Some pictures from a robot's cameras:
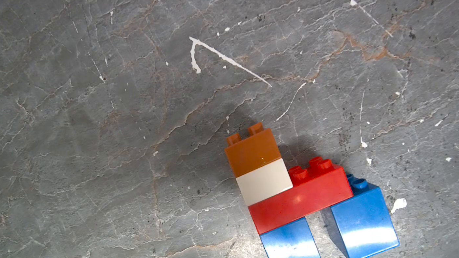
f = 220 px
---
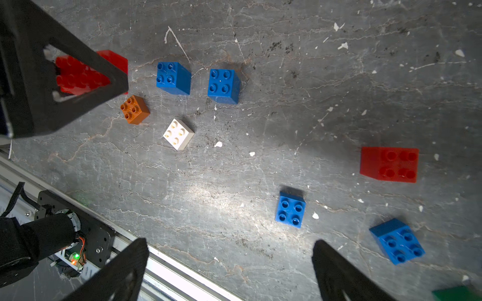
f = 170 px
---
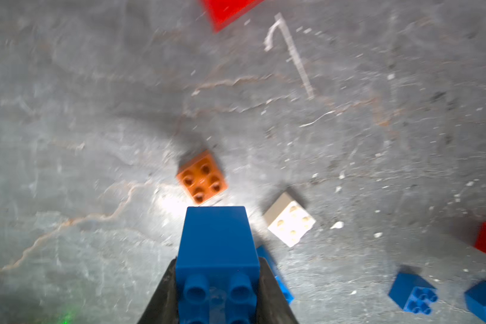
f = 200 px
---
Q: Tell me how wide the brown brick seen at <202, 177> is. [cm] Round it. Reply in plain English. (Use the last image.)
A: Around 3 centimetres across.
